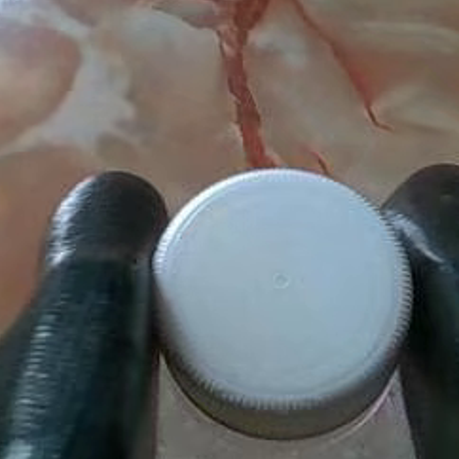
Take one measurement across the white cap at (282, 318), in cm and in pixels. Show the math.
True size ≈ 3.1 cm
Edges: (282, 171), (282, 437)
Size in pixels = 437 - 171 = 266 px
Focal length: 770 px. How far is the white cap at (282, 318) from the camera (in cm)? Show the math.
Depth = focal length · true size / size in pixels = 770 · 3.1 / 266 = 9.0 cm
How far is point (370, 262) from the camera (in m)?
0.086
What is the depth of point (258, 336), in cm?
8.2
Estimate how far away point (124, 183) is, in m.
0.099
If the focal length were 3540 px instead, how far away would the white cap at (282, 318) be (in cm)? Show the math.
Depth = focal length · true size / size in pixels = 3540 · 3.1 / 266 = 41.3 cm
